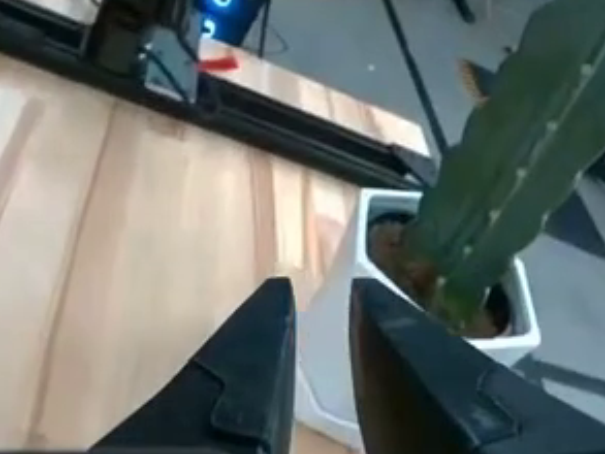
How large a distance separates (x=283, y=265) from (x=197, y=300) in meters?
0.102

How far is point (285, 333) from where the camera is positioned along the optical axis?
0.280ft

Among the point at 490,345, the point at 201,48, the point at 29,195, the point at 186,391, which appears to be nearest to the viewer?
the point at 186,391

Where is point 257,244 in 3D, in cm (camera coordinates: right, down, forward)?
(-4.0, 1.5, 57.9)

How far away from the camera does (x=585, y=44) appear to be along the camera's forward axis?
1.080 feet

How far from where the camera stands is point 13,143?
519mm

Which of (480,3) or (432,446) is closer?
(432,446)

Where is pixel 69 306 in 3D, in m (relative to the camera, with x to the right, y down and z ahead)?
(-0.154, 0.052, 0.439)

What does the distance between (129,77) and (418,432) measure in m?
0.600

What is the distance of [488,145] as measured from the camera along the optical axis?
379 mm

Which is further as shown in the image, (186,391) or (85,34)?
(85,34)

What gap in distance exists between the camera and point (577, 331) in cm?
253.3

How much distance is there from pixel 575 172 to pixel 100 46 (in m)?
0.431

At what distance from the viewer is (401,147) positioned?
31.01 inches

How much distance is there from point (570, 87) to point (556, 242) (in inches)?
111.02

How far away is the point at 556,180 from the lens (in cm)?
36.6

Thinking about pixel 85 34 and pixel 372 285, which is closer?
pixel 372 285

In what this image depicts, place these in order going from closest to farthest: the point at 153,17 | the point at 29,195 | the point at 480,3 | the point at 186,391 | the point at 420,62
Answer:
the point at 186,391 → the point at 29,195 → the point at 153,17 → the point at 420,62 → the point at 480,3

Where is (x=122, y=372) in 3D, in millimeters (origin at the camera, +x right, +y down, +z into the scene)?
(-114, 92, 425)

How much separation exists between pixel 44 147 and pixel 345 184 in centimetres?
31.7

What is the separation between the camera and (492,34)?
5080mm

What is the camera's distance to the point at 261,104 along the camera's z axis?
71.2 cm

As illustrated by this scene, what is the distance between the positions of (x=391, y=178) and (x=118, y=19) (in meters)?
0.329
